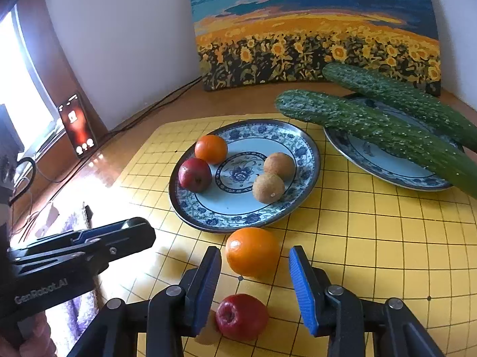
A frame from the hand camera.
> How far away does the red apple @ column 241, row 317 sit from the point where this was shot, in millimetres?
The red apple @ column 241, row 317 sits about 99 millimetres away.
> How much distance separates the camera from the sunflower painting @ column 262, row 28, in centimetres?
About 28.6 centimetres.
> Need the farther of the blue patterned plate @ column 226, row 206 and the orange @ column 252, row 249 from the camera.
The blue patterned plate is farther.
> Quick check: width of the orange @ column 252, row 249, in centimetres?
roughly 3.5 centimetres
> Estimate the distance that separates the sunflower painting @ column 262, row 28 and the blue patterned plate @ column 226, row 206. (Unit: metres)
Straight line: 0.342 metres.
